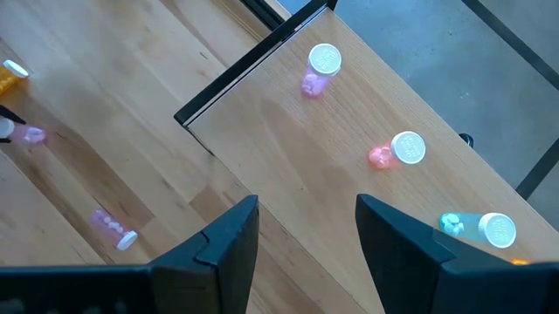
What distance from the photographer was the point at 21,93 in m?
0.407

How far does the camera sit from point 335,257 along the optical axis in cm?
26.6

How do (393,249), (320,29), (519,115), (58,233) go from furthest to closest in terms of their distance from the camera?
1. (519,115)
2. (58,233)
3. (320,29)
4. (393,249)

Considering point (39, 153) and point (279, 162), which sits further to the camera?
point (39, 153)

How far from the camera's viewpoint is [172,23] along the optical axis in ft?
1.462

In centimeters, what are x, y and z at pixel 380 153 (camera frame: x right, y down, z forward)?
(9.2, -0.4, 27.6)

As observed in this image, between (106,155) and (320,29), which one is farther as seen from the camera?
(106,155)

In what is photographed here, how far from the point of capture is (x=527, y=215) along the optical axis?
292 millimetres

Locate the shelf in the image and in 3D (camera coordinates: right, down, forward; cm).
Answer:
(288,148), at (0.3, -0.9, 27.9)

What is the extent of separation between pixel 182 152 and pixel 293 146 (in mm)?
210

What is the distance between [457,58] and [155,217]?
1.627 m

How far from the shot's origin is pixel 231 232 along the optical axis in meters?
0.073

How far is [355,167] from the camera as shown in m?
0.283

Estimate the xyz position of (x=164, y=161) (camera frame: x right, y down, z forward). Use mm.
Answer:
(-176, 6, 411)

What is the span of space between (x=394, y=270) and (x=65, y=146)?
18.70 inches

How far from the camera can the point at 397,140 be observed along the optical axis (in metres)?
0.224

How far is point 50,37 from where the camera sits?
0.424 metres

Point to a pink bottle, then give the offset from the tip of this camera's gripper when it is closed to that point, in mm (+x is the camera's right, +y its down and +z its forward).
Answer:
(319, 68), offset (16, -90, 119)

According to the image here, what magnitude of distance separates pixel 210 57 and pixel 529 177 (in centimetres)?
165.8
